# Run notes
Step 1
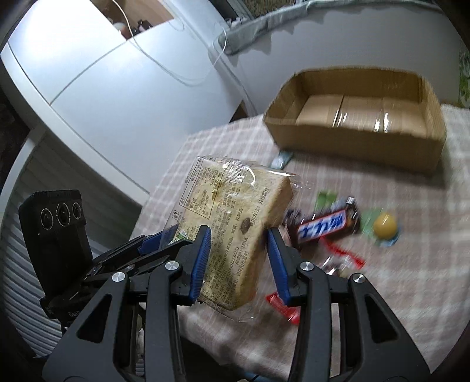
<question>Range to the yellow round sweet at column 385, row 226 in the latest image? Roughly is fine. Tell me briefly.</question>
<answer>About 0.13 m from the camera.</answer>
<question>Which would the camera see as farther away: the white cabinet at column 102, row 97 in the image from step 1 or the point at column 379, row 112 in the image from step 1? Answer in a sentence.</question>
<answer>The white cabinet at column 102, row 97 in the image from step 1 is the farther one.</answer>
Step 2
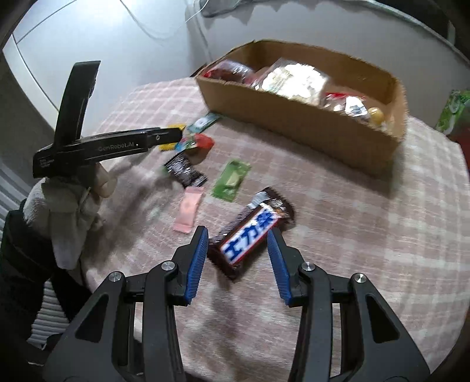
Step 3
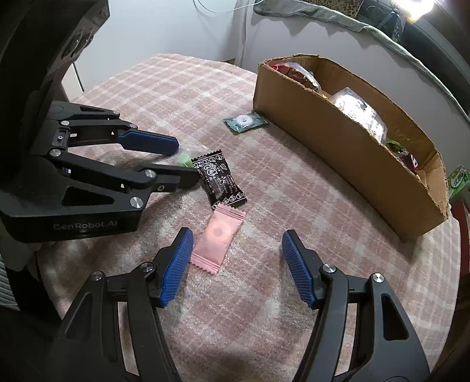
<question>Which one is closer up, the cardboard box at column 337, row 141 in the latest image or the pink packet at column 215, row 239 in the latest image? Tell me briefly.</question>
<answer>Pretty sure it's the pink packet.</answer>
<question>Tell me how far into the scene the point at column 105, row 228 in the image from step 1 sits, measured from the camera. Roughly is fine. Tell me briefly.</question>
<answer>That's 0.45 m.</answer>
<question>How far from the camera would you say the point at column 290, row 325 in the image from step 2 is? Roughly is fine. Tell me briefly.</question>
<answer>About 0.11 m from the camera.</answer>
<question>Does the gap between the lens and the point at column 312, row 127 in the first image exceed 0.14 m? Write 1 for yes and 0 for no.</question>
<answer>1</answer>
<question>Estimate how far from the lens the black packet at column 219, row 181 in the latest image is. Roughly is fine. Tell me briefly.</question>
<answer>It's 0.14 m away.</answer>
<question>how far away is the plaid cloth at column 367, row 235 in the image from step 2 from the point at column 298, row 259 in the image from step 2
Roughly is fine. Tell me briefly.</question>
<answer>Straight line: 0.10 m.</answer>
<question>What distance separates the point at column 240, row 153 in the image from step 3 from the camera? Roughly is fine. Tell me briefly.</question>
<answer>Looks like 0.17 m.</answer>
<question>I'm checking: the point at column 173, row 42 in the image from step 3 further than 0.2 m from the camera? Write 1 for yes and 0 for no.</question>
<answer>1</answer>
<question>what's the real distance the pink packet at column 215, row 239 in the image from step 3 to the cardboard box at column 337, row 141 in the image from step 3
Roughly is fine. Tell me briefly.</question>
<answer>Around 0.13 m, point to point.</answer>
